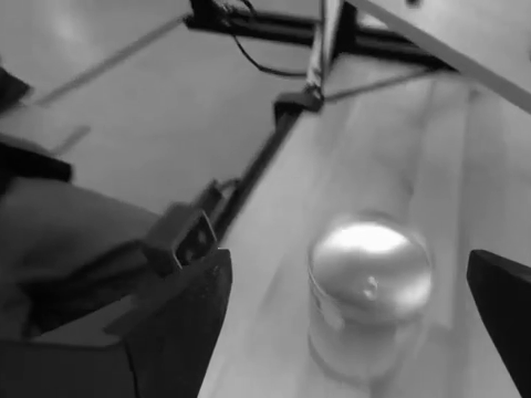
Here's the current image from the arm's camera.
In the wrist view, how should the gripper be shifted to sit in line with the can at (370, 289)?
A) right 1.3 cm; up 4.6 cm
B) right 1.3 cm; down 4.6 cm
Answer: B)
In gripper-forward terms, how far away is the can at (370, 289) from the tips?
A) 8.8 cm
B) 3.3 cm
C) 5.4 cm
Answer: C)
